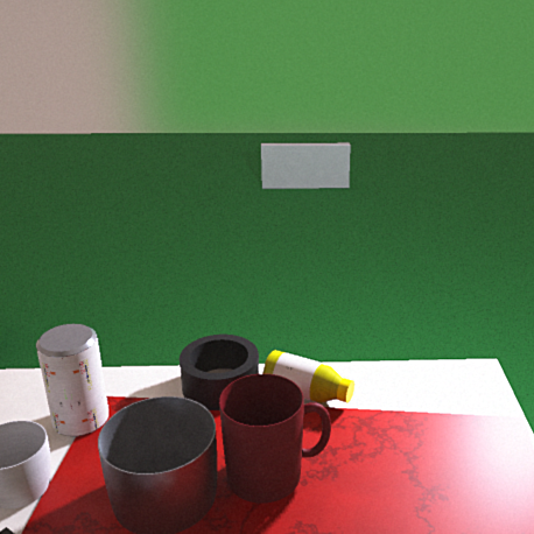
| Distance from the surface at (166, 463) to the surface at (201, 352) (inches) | 7.0 inches |
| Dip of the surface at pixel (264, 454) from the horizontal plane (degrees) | 89 deg |
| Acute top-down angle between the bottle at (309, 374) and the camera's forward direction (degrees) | 61 deg |
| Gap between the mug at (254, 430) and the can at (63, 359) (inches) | 6.8 inches |
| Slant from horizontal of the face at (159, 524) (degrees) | 85 deg |
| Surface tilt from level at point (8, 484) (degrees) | 87 deg |
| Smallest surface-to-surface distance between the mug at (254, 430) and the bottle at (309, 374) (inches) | 3.3 inches |
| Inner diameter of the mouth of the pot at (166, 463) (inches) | 4.5 inches |
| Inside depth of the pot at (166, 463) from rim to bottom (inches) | 3.2 inches |
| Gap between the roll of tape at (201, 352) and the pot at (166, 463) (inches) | 3.4 inches |
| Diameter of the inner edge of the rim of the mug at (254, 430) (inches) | 3.4 inches |
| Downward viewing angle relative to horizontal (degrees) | 27 deg |
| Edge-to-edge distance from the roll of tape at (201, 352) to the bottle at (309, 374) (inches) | 0.3 inches |
